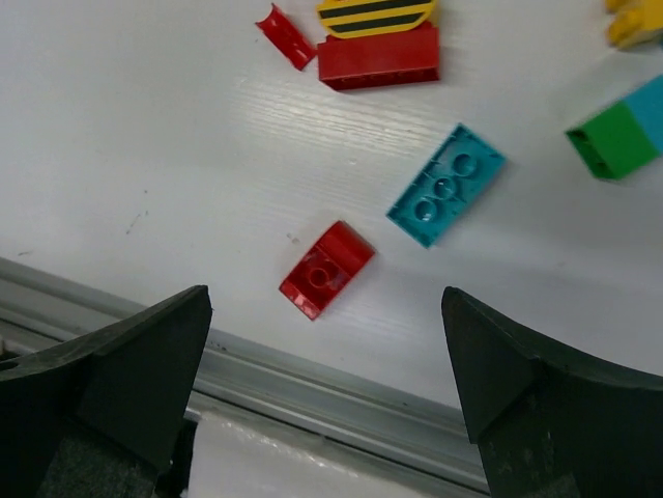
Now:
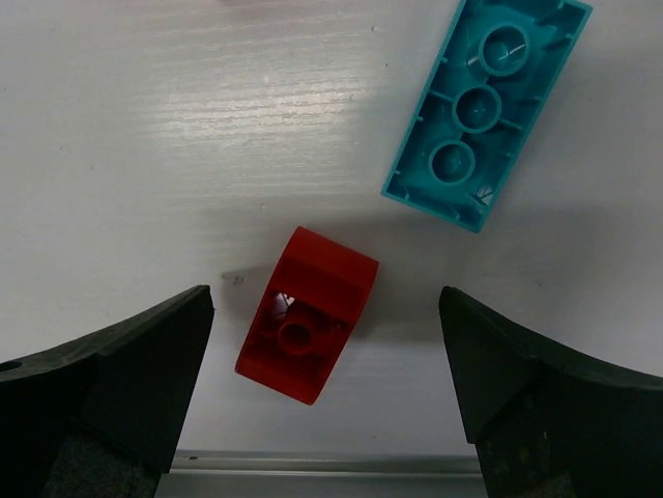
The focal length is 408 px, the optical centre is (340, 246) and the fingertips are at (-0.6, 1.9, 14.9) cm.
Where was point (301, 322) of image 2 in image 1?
[323, 270]
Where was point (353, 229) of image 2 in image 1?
[368, 229]
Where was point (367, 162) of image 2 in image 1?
[385, 196]
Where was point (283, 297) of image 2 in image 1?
[319, 254]
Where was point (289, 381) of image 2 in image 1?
[307, 302]
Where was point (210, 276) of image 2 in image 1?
[280, 233]
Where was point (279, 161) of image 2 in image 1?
[338, 182]
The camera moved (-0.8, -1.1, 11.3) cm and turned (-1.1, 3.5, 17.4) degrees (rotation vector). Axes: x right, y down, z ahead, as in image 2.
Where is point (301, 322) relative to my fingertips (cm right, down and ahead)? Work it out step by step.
Same point in image 1: (323, 270)
Lens distortion: small
With the camera's turn undone = (323, 270) rotated by (1.1, -3.5, -17.4) degrees = (305, 270)
Shift in y = 270 - 322 = -52 px
Pixels from centre = 270 - 246 = 24 px
Depth = (focal length · move down - pixels from centre · move ahead) / shift = (408 · (-1.1) - 24 · 11.3) / (-52) = (-448.8 - 271.2) / (-52) = -720 / (-52) = 13.8 cm
Right of the camera = (x - centre x) · depth / focal length = (301 - 340) · 13.8 / 408 = -1.3 cm
Down from the camera = (y - centre y) · depth / focal length = (322 - 246) · 13.8 / 408 = 2.6 cm
Offset = (right, down, depth) - fingertips = (-1.3, 2.6, 13.8) - (-0.6, 1.9, 14.9) = (-0.7, 0.7, -1.1) cm
Between the fingers? yes
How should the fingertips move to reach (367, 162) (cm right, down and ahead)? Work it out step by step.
Same point in image 1: (385, 196)
Lens distortion: small
With the camera's turn undone = (385, 196) rotated by (1.1, -3.5, -17.4) degrees = (342, 181)
Shift in x = 342 - 367 = -25 px
Pixels from centre = 342 - 340 = 2 px
Depth = (focal length · move right - pixels from centre · move ahead) / shift = (408 · (-0.8) - 2 · 11.3) / (-25) = (-326.4 - 22.6) / (-25) = -349 / (-25) = 14.0 cm
Right of the camera = (x - centre x) · depth / focal length = (367 - 340) · 14.0 / 408 = 0.9 cm
Down from the camera = (y - centre y) · depth / focal length = (162 - 246) · 14.0 / 408 = -2.9 cm
Offset = (right, down, depth) - fingertips = (0.9, -2.9, 14.0) - (-0.6, 1.9, 14.9) = (1.5, -4.8, -0.9) cm
Between the fingers? no
